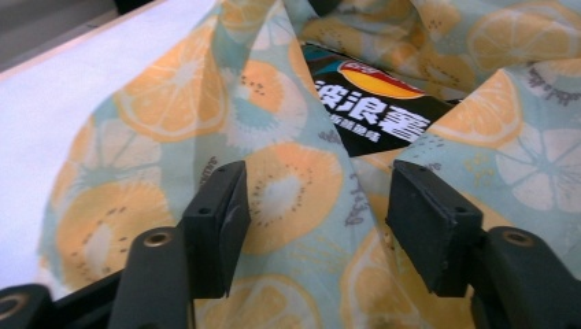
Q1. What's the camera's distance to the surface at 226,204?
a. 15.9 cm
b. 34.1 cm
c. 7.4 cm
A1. c.

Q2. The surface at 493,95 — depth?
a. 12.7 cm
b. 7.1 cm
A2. a.

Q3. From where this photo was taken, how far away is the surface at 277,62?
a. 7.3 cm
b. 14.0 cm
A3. b.

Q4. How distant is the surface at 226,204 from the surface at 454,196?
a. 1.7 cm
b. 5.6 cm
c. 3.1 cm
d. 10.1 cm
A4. b.

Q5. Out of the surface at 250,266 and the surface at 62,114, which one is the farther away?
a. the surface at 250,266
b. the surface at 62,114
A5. b.

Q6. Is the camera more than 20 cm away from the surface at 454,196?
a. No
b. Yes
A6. a.

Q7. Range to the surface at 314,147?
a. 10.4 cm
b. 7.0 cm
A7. a.

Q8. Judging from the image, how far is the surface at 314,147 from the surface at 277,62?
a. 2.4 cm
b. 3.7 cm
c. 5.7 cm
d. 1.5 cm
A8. c.

